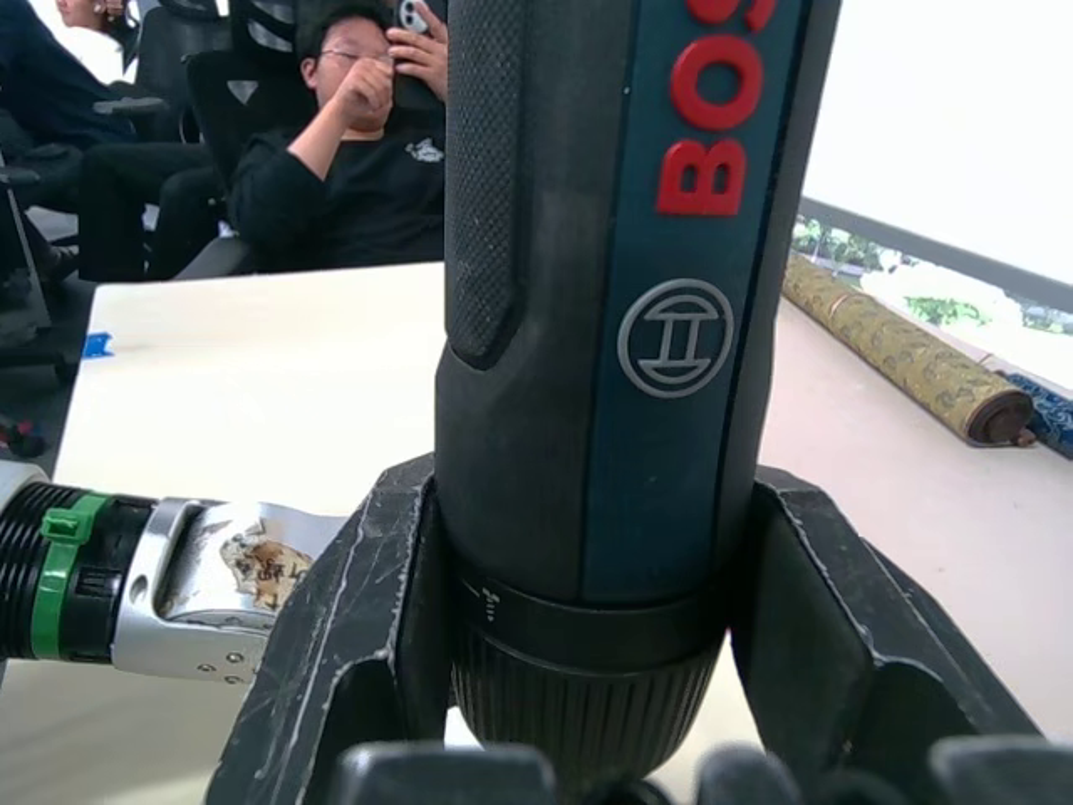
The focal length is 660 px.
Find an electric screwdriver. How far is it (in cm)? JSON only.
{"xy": [631, 138], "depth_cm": 5.6}
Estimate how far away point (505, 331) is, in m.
0.06
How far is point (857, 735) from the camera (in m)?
0.06
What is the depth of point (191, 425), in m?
0.41
